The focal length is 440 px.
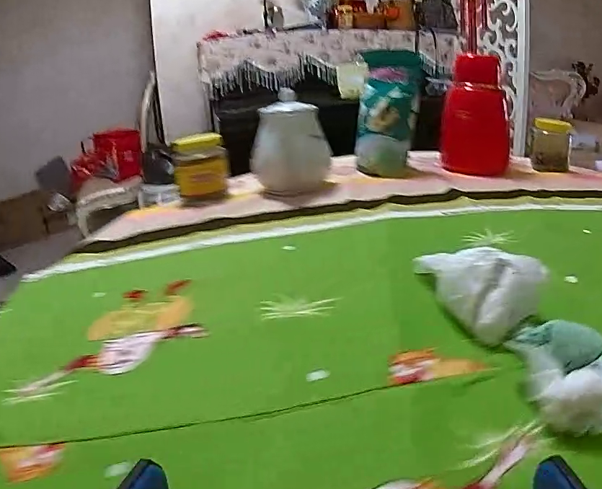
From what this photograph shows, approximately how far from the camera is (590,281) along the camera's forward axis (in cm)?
38.5

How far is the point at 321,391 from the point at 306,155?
464 millimetres

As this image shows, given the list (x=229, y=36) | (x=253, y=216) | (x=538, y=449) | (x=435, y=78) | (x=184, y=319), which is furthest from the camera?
(x=435, y=78)

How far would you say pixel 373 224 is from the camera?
560mm

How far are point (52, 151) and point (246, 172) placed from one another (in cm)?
227.8

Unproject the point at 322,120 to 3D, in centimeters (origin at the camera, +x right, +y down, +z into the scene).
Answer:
(10.2, -66.9, 231.8)

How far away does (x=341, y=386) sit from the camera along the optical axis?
28.3cm

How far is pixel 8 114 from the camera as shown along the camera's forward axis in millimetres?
3182

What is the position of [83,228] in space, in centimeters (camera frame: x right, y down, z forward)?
(-136.7, -15.9, 257.2)

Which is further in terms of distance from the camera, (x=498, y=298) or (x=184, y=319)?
(x=184, y=319)

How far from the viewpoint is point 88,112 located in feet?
11.096

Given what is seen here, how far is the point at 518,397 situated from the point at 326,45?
242.4 centimetres

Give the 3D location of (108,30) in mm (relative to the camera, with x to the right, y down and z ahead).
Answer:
(-1619, -1860, 3182)

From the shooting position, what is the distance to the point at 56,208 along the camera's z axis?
351.4 cm

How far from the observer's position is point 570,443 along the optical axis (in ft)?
0.680

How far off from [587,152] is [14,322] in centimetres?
317.8

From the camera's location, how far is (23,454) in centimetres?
24.1

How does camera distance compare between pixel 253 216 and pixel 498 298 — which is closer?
pixel 498 298

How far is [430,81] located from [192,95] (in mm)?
1398

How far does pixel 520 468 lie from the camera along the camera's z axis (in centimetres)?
19.9

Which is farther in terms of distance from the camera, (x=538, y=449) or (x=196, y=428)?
(x=196, y=428)

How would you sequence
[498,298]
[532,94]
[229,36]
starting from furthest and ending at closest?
[532,94]
[229,36]
[498,298]

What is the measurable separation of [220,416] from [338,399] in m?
0.077
